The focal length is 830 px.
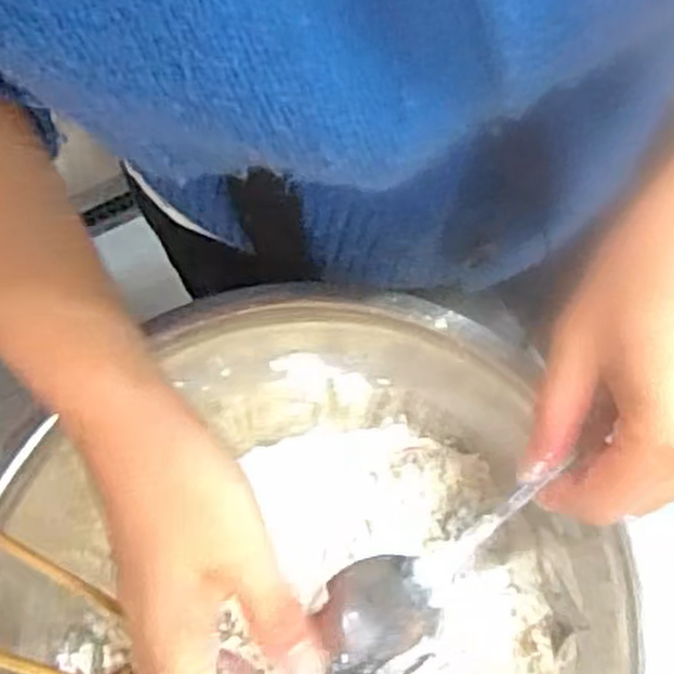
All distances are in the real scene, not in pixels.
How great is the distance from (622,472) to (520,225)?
13.4cm

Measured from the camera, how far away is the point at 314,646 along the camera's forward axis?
0.958ft

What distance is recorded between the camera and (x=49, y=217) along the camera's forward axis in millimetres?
308

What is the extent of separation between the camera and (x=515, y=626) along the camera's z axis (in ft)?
1.23

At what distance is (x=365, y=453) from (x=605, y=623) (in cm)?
14.9

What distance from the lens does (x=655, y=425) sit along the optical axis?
9.09 inches

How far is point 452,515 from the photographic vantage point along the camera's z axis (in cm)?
39.4

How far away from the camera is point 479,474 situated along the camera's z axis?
0.40 meters

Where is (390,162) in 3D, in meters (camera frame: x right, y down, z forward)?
(0.016, -0.049, 0.231)

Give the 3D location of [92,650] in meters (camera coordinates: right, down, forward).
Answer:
(-0.111, 0.146, 0.398)

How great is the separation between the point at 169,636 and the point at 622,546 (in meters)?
0.17

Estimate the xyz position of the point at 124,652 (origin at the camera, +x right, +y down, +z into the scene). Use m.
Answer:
(-0.097, 0.148, 0.400)

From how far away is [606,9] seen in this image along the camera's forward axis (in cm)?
19.0

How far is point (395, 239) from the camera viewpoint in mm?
362

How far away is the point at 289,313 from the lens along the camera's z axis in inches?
14.24
